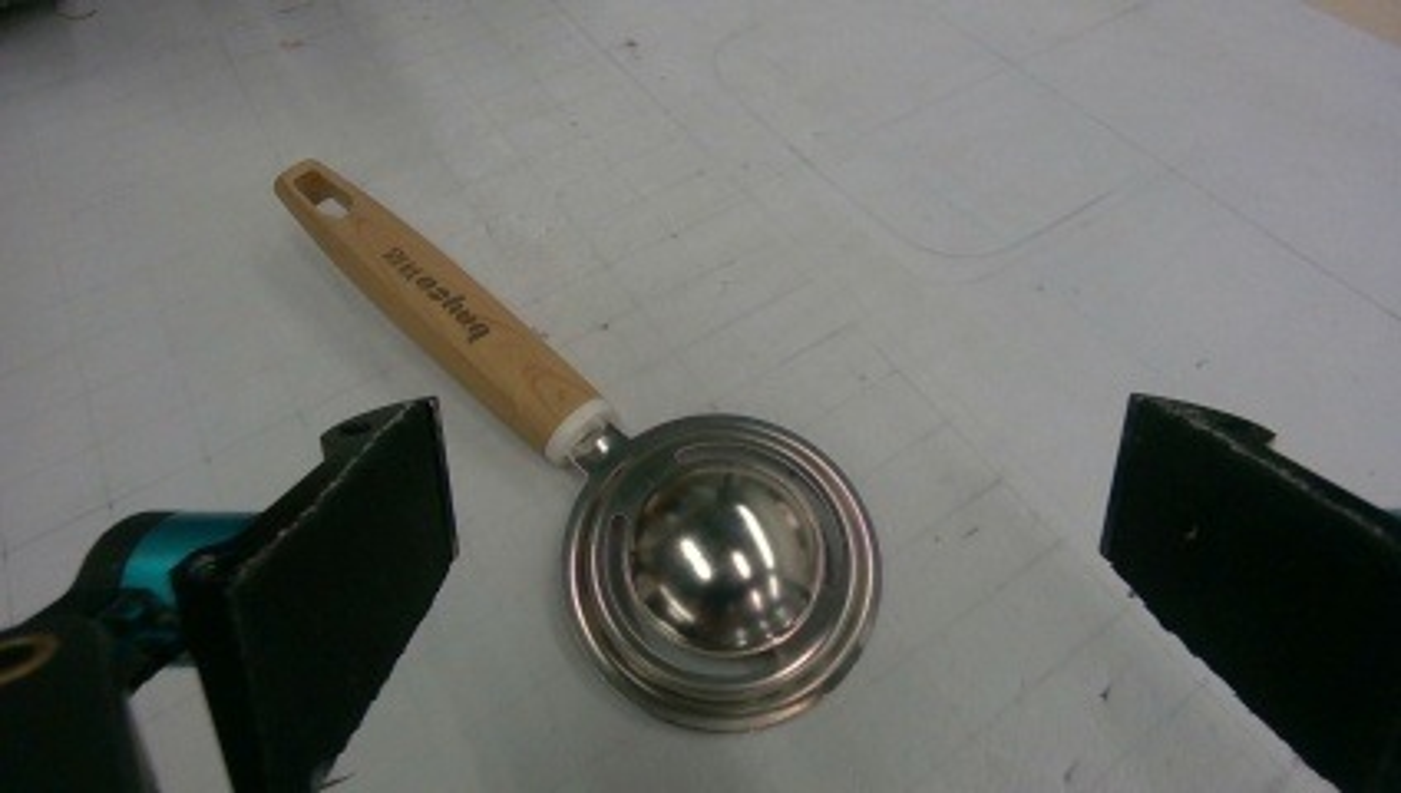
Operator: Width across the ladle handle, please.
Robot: 20 millimetres
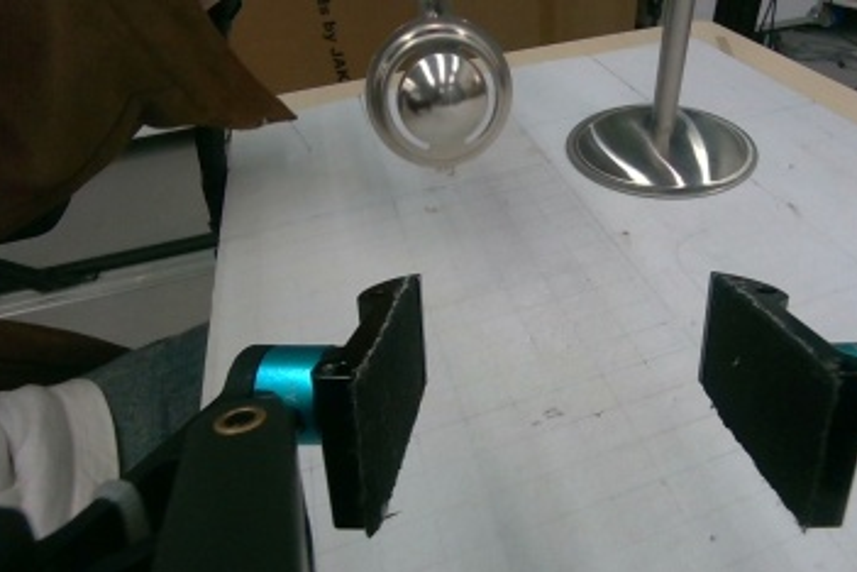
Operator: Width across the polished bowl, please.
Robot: 72 millimetres
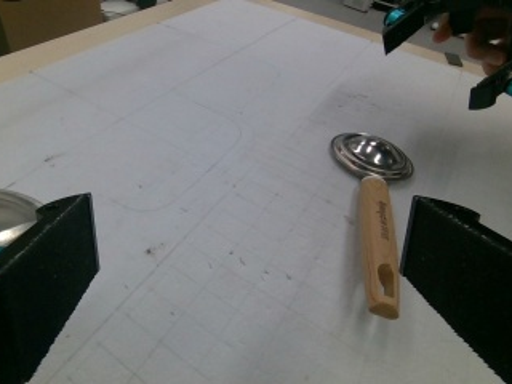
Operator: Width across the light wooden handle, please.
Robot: 20 millimetres
